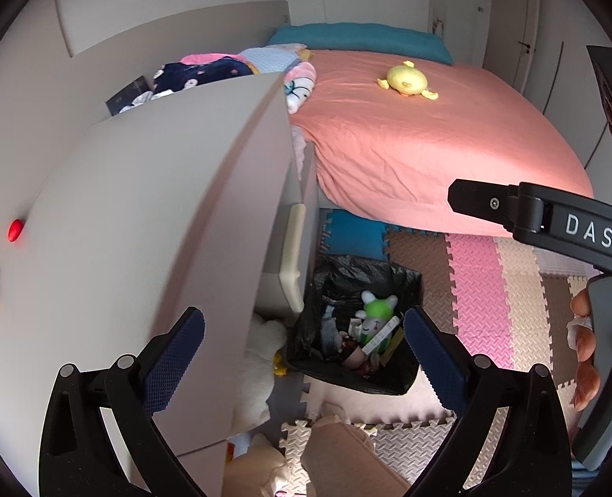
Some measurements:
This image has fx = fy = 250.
Length of the straight line joining the yellow plush at (406,82) and the spot at (280,184) (meters)? Leave out the unit.
0.822
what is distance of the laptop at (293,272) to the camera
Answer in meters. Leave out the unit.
Laptop not found.
What's farther from the viewpoint: the black bag or the spot at (141,238)?
black bag
Where in the image do you see the salmon sheet, and how far from the camera (in meters)?
(423,144), 0.668 meters
When you look at this photo, can you tell me which of the two, the spot at (324,225) or the spot at (424,261), is positioned farther away from the camera that took it?
spot at (324,225)
